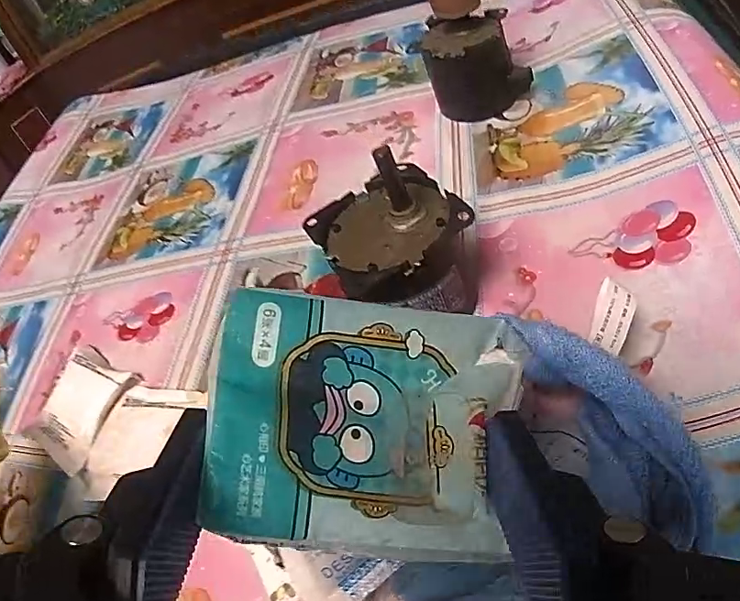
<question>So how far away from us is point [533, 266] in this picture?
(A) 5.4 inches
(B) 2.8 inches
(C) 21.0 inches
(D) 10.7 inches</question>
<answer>(D)</answer>
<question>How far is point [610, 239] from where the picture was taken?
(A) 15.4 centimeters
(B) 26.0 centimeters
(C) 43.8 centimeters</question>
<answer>(B)</answer>
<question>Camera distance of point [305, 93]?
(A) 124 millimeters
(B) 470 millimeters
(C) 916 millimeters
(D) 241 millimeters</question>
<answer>(B)</answer>
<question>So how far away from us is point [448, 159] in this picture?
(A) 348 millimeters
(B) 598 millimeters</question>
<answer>(A)</answer>
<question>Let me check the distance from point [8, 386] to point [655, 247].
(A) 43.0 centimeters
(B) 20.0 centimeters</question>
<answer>(A)</answer>
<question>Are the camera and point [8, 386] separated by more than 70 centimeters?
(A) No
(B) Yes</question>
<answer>(A)</answer>
